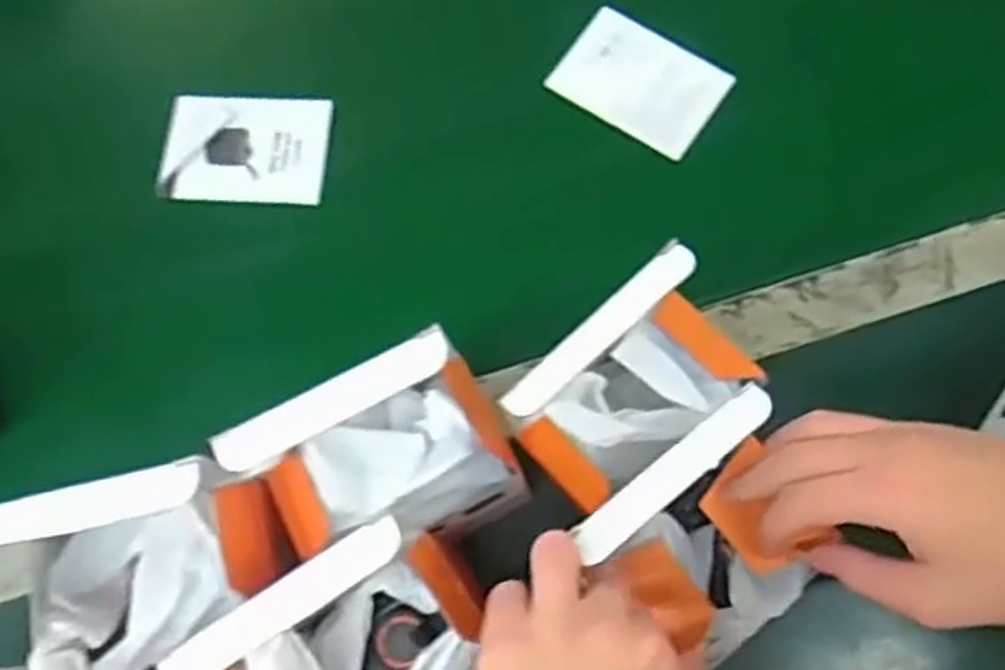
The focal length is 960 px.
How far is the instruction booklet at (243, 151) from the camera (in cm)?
60.4
